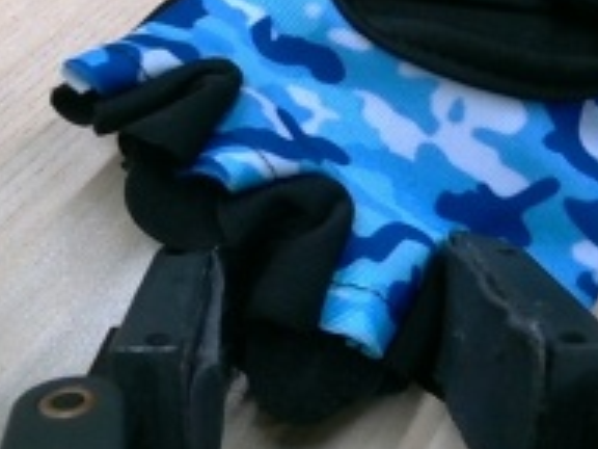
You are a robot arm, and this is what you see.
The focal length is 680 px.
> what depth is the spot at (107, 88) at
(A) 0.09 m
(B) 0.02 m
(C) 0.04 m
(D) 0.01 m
A
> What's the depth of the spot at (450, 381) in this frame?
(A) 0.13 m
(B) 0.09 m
B
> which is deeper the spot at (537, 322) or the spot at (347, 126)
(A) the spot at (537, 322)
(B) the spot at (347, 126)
B
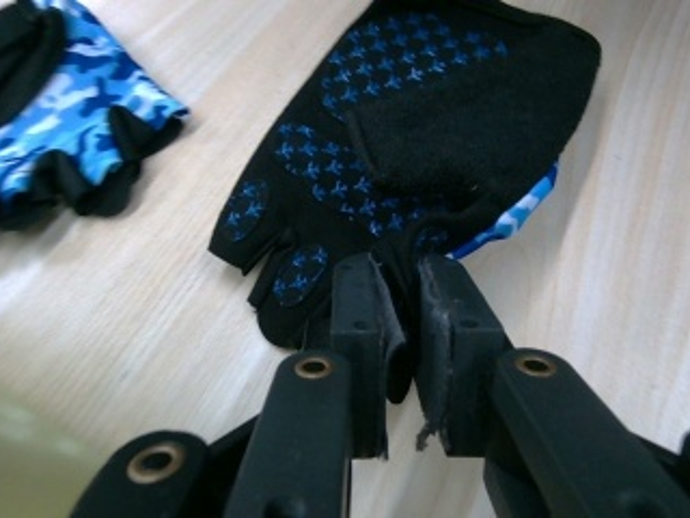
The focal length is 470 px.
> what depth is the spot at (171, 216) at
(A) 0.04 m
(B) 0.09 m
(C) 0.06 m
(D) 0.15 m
D
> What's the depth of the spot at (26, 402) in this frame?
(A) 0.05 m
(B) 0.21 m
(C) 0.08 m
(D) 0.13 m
D
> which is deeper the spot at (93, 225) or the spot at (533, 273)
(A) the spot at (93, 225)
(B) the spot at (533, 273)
A
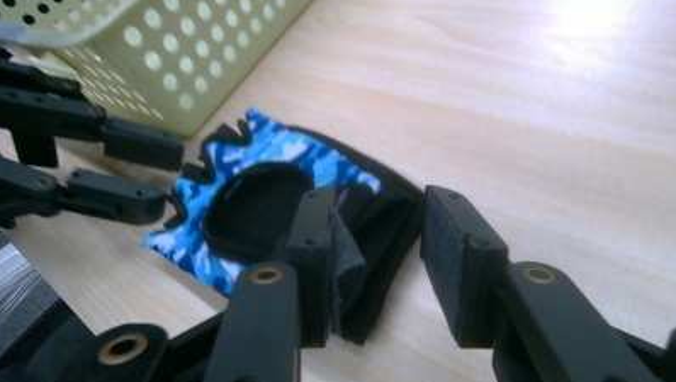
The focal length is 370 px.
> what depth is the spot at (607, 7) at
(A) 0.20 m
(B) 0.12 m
A
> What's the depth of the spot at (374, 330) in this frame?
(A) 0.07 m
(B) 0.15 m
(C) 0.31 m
B
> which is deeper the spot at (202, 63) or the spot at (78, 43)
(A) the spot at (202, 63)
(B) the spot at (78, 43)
A
